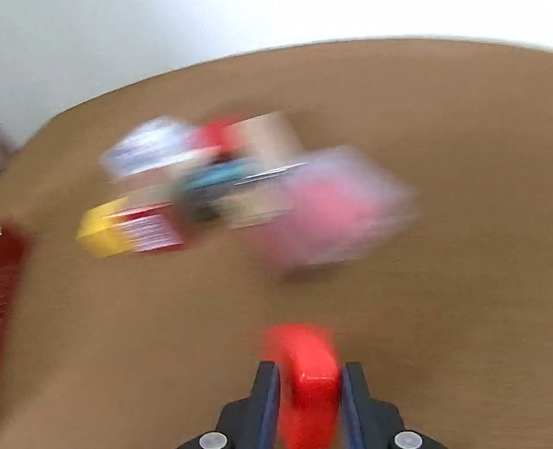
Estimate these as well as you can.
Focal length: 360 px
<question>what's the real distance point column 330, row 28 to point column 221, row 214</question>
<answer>Close to 12.8 in.</answer>
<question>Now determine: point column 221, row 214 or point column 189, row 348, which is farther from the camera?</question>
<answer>I'd go with point column 221, row 214.</answer>
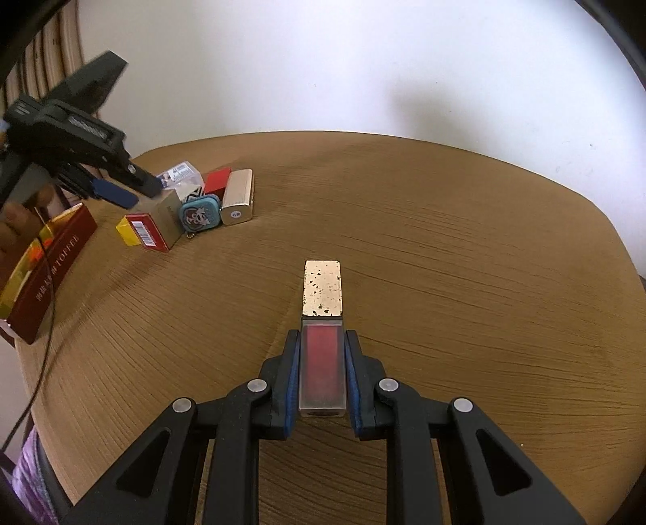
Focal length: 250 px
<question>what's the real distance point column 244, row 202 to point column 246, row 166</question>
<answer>Close to 6.3 in.</answer>
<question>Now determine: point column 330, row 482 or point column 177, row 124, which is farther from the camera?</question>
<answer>I'd go with point column 177, row 124.</answer>
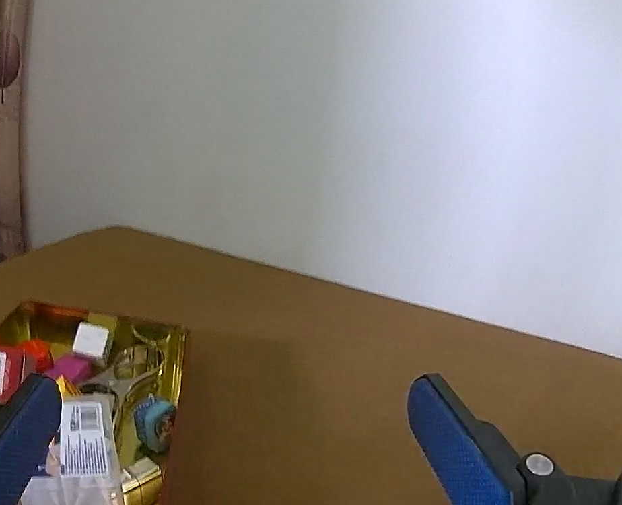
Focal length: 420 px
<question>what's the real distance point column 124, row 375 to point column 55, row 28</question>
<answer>Close to 30.5 in.</answer>
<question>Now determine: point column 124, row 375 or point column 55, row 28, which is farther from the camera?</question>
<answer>I'd go with point column 55, row 28.</answer>
